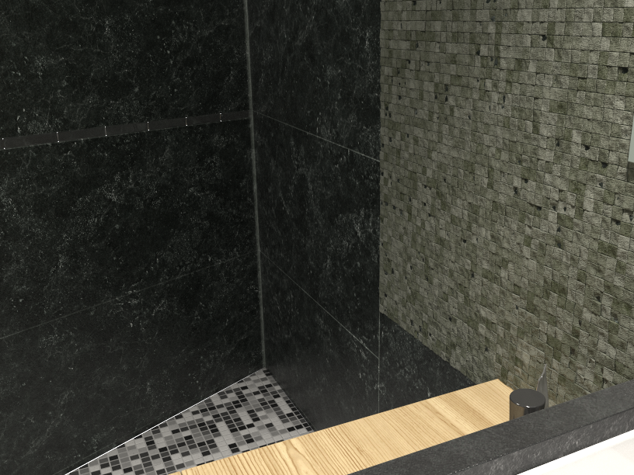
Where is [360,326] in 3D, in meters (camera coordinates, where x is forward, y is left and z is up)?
(1.95, -0.13, -0.25)

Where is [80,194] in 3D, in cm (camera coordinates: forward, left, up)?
(217, 69, 13)

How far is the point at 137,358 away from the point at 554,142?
1778mm

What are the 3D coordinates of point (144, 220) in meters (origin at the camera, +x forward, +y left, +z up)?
(2.36, 0.56, 0.05)

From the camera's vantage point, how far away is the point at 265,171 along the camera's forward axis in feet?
8.42

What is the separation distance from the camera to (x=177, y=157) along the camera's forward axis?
7.90 feet

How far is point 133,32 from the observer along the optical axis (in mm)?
2202

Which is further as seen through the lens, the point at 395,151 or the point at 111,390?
the point at 111,390

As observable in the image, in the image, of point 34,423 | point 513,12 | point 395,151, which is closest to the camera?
point 513,12

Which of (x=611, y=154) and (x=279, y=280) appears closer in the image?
(x=611, y=154)

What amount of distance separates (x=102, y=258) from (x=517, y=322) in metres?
1.46

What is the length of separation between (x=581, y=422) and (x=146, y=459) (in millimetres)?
2014

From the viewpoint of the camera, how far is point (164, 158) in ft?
7.78

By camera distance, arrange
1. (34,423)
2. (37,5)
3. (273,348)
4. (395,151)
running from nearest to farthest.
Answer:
(395,151)
(37,5)
(34,423)
(273,348)

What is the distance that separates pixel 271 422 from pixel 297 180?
0.91 metres

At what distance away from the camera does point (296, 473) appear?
1.08 metres

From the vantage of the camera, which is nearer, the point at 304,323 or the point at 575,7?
the point at 575,7

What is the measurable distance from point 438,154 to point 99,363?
4.70ft

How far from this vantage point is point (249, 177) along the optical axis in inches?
105

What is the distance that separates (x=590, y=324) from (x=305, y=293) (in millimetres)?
1370

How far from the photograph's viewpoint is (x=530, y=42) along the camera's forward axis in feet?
3.65

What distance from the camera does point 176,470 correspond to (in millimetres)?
2299

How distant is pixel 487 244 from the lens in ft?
4.27
